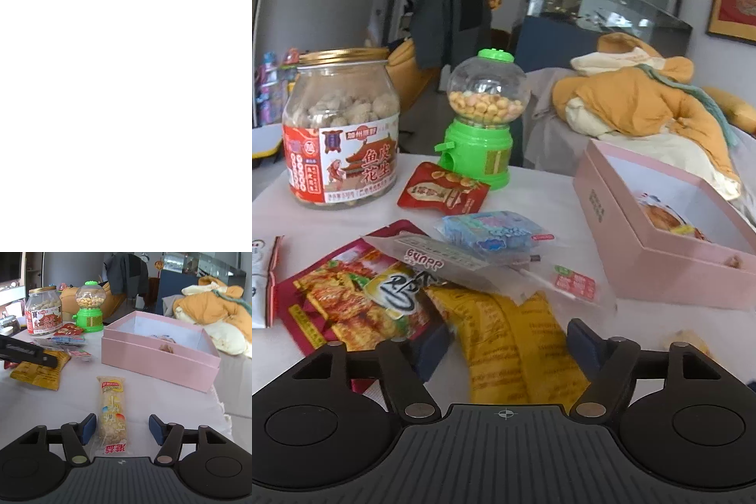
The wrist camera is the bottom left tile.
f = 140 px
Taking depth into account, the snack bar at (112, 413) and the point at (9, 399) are 0.161 meters apart.
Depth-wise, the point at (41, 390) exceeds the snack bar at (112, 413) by 0.041 meters.
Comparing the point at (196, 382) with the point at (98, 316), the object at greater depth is the point at (98, 316).
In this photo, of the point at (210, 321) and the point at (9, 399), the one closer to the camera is the point at (9, 399).
